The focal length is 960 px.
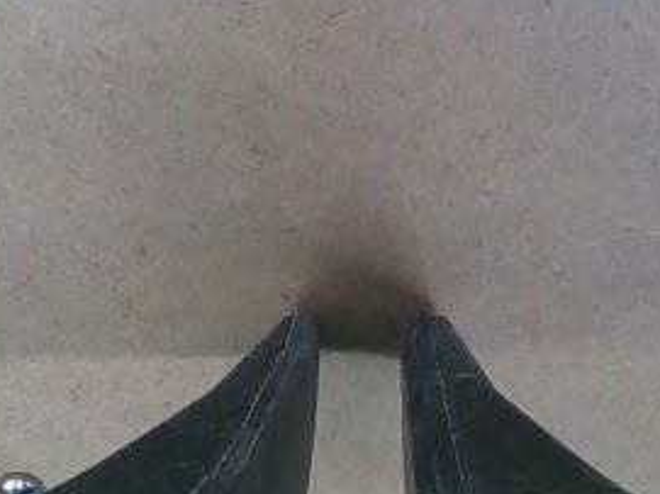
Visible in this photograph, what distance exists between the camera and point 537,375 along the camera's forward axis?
0.159 metres

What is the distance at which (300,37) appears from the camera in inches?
4.98

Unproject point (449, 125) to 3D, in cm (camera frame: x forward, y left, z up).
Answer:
(13.3, -1.7, 1.7)

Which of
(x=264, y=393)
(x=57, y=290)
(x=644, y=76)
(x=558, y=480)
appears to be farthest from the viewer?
(x=57, y=290)

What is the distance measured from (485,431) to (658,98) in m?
0.061

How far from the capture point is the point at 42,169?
13.8 centimetres

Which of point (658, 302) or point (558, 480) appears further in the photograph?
point (658, 302)

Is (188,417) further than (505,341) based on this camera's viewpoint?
No

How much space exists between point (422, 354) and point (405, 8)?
4.5 centimetres

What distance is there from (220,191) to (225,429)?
1.97 inches

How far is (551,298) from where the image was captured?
150mm

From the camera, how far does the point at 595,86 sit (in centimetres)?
12.9

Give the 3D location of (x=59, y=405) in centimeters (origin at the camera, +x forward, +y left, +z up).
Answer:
(16.4, 4.5, -2.6)

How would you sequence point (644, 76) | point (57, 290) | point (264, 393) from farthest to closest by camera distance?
point (57, 290) > point (644, 76) > point (264, 393)

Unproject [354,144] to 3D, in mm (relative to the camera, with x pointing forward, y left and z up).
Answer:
(135, -4, 15)

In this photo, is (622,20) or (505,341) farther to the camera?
(505,341)

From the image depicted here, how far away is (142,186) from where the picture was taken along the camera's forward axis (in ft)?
0.456

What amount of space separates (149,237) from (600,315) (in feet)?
0.236

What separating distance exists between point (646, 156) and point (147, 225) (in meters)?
0.074

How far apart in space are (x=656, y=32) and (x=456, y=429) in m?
0.064

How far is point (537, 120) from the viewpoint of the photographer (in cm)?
13.3

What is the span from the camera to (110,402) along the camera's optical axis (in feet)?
0.536

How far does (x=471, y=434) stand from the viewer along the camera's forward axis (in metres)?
0.093
